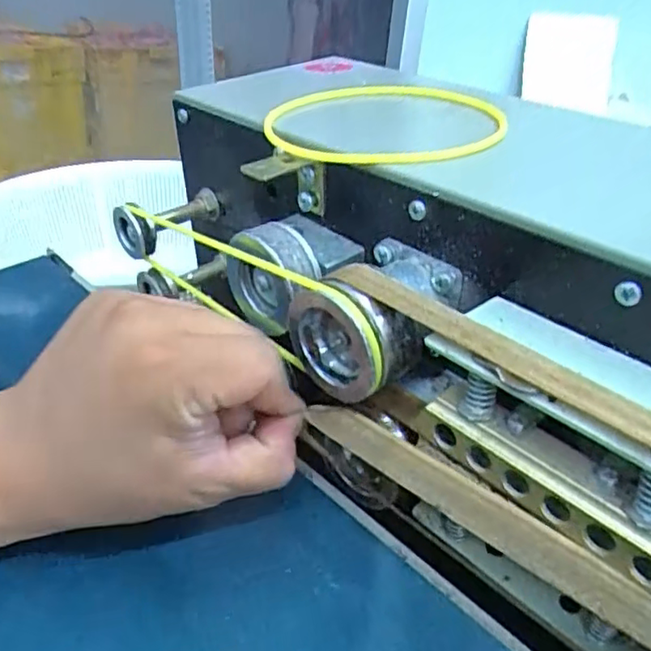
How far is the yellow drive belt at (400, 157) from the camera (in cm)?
30.0
